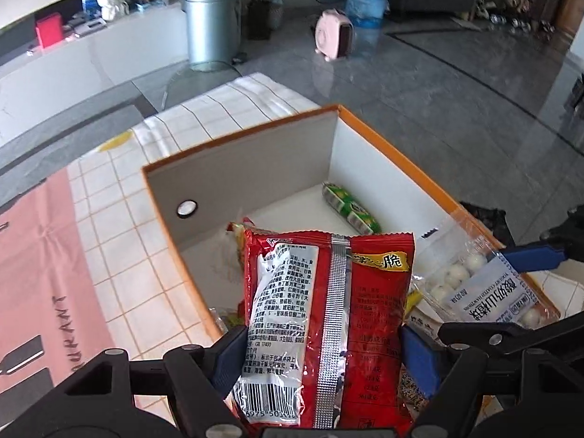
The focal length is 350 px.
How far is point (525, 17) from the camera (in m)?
3.260
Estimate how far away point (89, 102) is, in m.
1.203
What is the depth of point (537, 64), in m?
2.256
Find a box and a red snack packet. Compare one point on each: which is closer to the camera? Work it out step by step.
Box: at (265, 172), depth ≈ 35.5 cm
Red snack packet: at (325, 298), depth ≈ 14.1 cm
Depths: 14.1 < 35.5
Closer to the camera: red snack packet
